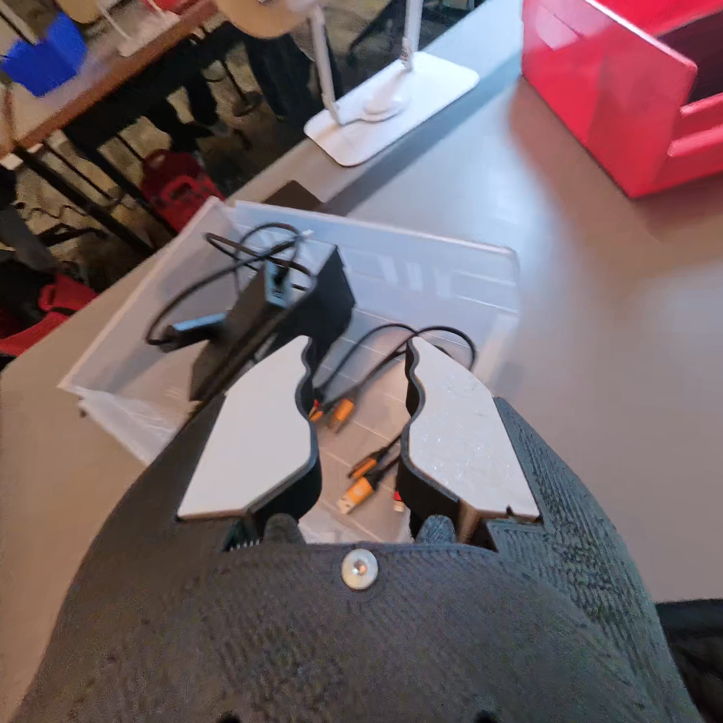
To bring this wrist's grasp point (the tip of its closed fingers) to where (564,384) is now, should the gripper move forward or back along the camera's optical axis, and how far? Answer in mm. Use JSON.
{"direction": "forward", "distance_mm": 91}

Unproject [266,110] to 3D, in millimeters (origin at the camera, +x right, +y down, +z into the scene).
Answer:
(-649, -1712, 2069)

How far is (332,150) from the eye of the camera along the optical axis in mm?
442

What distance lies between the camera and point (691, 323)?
227 millimetres

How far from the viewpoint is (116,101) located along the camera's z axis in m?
1.096

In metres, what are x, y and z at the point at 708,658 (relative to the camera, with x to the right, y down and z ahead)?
(0.170, 0.146, 0.149)

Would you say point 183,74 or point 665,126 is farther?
point 183,74

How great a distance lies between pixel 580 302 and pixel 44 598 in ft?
1.821

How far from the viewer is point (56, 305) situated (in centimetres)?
137.1

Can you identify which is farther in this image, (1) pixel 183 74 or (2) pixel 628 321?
(1) pixel 183 74

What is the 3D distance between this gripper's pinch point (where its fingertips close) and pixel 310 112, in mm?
2230

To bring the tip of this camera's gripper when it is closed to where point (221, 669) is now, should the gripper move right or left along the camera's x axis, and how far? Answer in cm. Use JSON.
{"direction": "left", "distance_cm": 1.8}

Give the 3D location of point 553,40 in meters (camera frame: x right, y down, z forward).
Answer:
(0.196, -0.328, 0.310)

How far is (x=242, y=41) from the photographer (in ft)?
3.829

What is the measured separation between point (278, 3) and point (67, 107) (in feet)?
4.043

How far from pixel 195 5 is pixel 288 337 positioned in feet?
4.978

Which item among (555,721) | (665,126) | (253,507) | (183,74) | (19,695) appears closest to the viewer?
(555,721)

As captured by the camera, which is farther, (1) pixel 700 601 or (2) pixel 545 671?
(1) pixel 700 601

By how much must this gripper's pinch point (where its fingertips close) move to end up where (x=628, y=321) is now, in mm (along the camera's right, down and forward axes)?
(211, -23, 96)

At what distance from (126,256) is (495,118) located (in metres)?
2.214

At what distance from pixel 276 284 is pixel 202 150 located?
2.526 m

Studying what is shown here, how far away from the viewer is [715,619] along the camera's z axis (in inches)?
6.12

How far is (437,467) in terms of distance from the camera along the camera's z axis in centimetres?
7.1

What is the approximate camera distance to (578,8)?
261mm

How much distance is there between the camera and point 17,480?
0.356 meters

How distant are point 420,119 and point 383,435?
426mm

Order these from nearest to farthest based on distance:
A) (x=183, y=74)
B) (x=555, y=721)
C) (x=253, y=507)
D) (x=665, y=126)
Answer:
(x=555, y=721) < (x=253, y=507) < (x=665, y=126) < (x=183, y=74)
